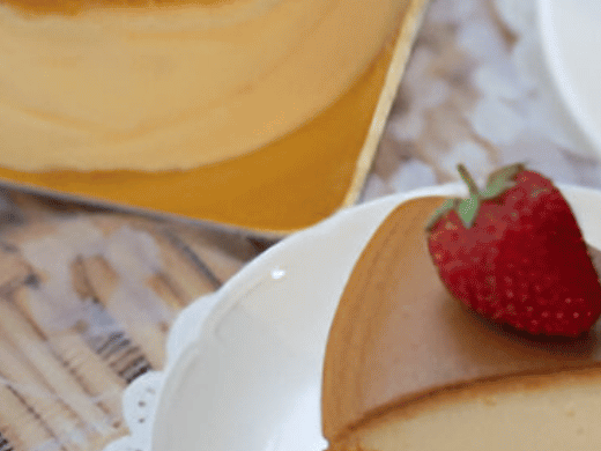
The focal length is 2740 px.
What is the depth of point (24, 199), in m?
0.60
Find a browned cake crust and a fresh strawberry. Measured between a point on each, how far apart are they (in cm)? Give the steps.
Browned cake crust: at (473, 349), depth ~ 50.4 cm
Fresh strawberry: at (516, 254), depth ~ 49.5 cm
Offset in the image plane ~ 2.0 cm
Depth offset = 50.4 - 49.5 = 0.9 cm
Straight-line distance = sqrt(offset in the image plane**2 + depth offset**2) = sqrt(2.0**2 + 0.9**2) = 2.2 cm
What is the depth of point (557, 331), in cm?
50.5
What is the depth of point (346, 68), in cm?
61.6
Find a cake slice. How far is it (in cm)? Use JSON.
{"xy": [525, 426], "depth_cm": 51.2}
